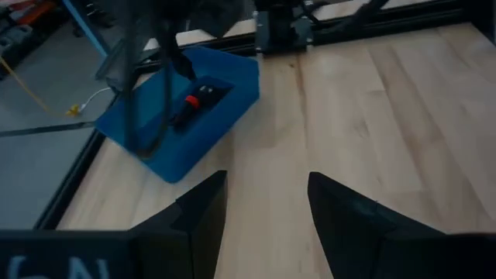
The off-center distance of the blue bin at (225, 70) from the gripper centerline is 0.061 meters left.
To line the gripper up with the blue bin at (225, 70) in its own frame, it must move 0.019 meters up.
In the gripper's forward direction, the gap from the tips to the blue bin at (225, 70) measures 0.428 meters.
